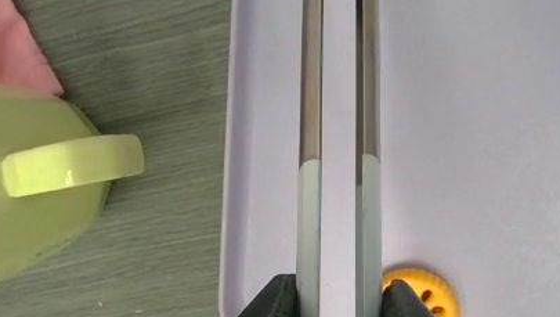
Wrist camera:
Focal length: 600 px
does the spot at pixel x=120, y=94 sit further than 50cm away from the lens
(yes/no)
No
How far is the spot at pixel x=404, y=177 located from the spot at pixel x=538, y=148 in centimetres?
6.2
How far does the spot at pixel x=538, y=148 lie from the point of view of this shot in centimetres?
25.8
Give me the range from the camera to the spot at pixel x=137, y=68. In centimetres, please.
30.4
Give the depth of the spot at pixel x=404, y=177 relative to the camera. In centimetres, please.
27.4
